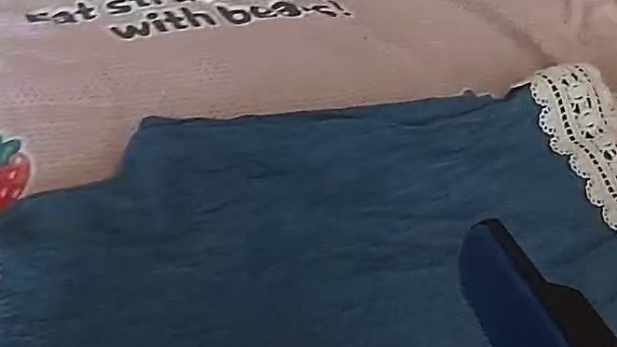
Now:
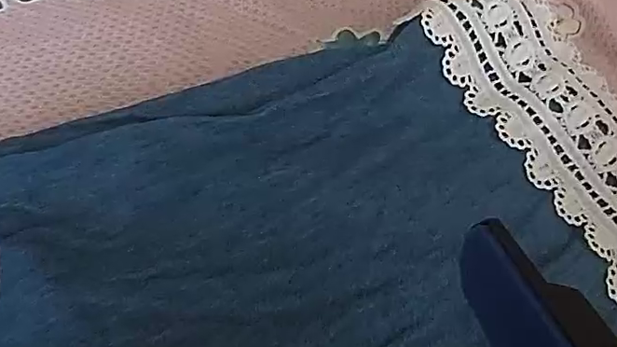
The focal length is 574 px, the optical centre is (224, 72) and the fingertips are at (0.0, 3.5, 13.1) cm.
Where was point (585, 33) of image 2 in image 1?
out of view
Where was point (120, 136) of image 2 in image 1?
[338, 125]
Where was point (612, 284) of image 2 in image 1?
out of view
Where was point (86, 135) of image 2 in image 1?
[313, 121]
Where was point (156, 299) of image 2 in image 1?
[367, 227]
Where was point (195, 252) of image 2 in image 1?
[392, 203]
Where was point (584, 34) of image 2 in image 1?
out of view
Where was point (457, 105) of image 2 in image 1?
[545, 145]
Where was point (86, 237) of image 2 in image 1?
[317, 184]
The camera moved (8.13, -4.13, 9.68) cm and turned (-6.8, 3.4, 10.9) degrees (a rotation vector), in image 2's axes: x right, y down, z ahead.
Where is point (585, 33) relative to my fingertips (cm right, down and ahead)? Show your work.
Match in image 1: out of view, so can't triangulate
Depth ~ 25.8 cm
Right of the camera ~ 19.0 cm
Down from the camera ~ -2.1 cm
Offset = (right, down, depth) - fingertips = (19.0, -2.1, 25.8) - (0.0, 3.5, 13.1) = (19.0, -5.6, 12.7) cm
Would the fingertips close on that exact spot? no
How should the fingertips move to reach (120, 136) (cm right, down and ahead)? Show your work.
Match in image 1: (338, 125)
Lens distortion: small
Without the rotation = (338, 125) rotated by (6.8, -3.4, -10.9) degrees = (304, 38)
Parallax in x = 304 - 120 = 184 px
Pixels from centre = 304 - 224 = 80 px
Depth = (focal length * move right - pixels from centre * move ahead) / parallax = (574 * 8.13 - 80 * 9.68) / 184 = (4666.62 - 774.4) / 184 = 3892.22 / 184 = 21.2 cm
Right of the camera = (x - centre x) * depth / focal length = (120 - 224) * 21.2 / 574 = -3.8 cm
Down from the camera = (y - centre y) * depth / focal length = (136 - 72) * 21.2 / 574 = 2.4 cm
Offset = (right, down, depth) - fingertips = (-3.8, 2.4, 21.2) - (0.0, 3.5, 13.1) = (-3.8, -1.1, 8.1) cm
Would the fingertips close on that exact spot? no
